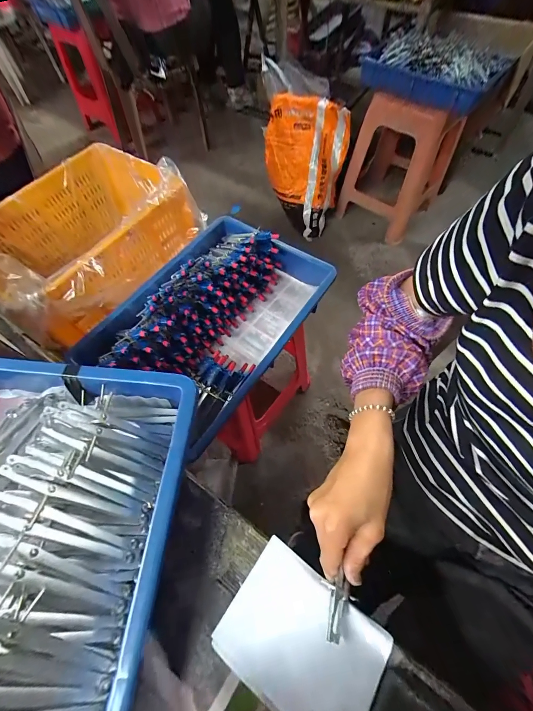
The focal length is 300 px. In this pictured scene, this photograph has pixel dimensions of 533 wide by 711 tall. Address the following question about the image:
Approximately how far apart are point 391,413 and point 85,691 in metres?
0.332

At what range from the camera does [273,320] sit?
1.958 ft

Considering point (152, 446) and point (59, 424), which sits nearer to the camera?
point (59, 424)

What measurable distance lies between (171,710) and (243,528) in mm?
143

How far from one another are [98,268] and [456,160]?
1488 mm

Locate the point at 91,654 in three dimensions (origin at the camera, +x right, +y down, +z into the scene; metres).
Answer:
(-0.129, 0.221, 0.219)

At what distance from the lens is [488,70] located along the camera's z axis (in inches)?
36.05

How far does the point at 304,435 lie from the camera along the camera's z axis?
3.151ft

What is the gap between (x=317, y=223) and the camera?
1.274m

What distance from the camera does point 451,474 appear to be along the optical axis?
37.2cm

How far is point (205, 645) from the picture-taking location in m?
0.264

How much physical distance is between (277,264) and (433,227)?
136.1cm

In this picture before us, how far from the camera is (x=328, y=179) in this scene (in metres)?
1.186

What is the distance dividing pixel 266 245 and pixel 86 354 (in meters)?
0.380

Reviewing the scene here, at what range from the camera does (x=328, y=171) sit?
1189mm

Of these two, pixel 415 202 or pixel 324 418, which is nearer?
pixel 324 418

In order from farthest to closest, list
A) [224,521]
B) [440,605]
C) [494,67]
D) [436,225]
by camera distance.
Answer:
[436,225], [494,67], [440,605], [224,521]

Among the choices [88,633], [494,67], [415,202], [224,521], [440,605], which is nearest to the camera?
[88,633]

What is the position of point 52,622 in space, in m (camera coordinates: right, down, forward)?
(-0.155, 0.193, 0.215)

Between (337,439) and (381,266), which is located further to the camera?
(381,266)

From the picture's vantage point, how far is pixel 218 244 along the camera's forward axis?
0.624m

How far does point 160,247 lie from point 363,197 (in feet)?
3.254

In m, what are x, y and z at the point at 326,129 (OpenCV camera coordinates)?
(0.227, -0.849, 1.113)
